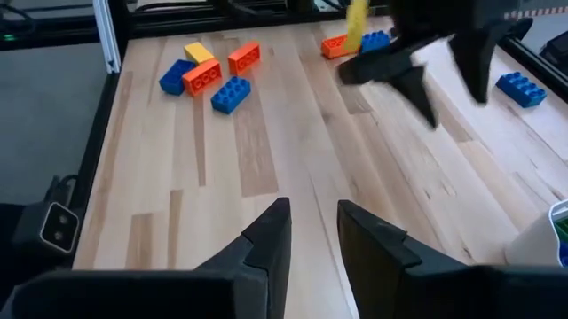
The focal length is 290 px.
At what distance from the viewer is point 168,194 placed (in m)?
0.358

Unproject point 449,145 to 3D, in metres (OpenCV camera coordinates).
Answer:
(0.230, -0.022, 0.410)

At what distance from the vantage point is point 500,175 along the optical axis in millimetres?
380

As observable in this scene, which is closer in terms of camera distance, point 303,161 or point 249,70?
point 303,161

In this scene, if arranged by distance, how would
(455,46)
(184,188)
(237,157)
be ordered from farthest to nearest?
(237,157) > (184,188) > (455,46)

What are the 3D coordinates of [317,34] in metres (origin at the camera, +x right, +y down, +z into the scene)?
(0.059, -0.263, 0.592)

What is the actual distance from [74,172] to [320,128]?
34.6 centimetres

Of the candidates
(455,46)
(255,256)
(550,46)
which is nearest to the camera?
(255,256)

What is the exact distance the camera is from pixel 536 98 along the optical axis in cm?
44.8

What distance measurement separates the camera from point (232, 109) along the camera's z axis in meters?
0.446

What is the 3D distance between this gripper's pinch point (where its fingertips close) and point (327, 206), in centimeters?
24.7

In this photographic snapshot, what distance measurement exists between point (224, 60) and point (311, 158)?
27.4 centimetres

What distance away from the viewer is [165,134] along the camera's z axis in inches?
16.53

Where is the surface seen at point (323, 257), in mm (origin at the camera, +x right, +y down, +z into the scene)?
(38, 104, 313)

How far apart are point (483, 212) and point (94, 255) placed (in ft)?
1.478

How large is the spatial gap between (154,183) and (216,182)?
79 mm

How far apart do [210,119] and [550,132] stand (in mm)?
511

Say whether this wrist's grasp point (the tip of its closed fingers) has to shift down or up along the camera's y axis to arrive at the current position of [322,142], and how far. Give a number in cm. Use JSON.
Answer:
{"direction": "up", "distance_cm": 4.6}

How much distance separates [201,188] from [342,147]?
0.197 m

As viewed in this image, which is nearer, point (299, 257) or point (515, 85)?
point (299, 257)

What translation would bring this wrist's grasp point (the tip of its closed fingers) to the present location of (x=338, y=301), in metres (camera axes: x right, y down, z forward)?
(0.039, 0.122, 0.177)

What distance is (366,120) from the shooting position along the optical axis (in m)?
0.441

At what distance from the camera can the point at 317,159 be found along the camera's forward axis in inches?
15.48

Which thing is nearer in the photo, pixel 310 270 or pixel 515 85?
pixel 310 270

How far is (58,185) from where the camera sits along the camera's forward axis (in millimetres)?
331

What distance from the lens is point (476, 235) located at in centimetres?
32.9

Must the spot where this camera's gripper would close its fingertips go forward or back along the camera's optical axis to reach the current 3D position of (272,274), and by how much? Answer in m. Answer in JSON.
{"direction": "back", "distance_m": 0.045}
